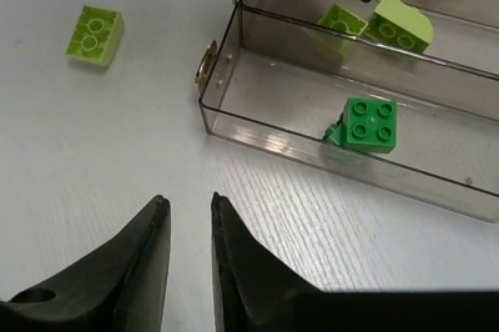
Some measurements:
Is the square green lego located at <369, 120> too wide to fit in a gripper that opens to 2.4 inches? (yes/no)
No
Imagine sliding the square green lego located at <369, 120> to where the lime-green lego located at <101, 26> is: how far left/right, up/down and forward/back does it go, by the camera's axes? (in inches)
Left 7.6 inches / up 3.2 inches / forward 3.0 inches
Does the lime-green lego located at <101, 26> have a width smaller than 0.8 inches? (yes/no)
No
